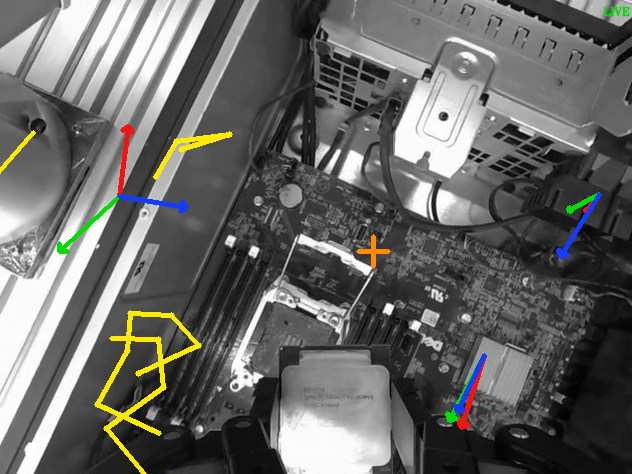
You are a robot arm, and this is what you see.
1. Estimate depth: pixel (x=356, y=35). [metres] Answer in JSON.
{"estimate_m": 0.255}
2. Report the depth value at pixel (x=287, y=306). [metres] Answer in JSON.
{"estimate_m": 0.319}
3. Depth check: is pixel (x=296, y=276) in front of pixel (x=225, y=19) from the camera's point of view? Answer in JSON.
{"estimate": false}
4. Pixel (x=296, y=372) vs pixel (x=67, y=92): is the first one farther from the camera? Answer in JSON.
{"estimate": false}
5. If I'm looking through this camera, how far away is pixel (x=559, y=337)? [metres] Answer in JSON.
{"estimate_m": 0.317}
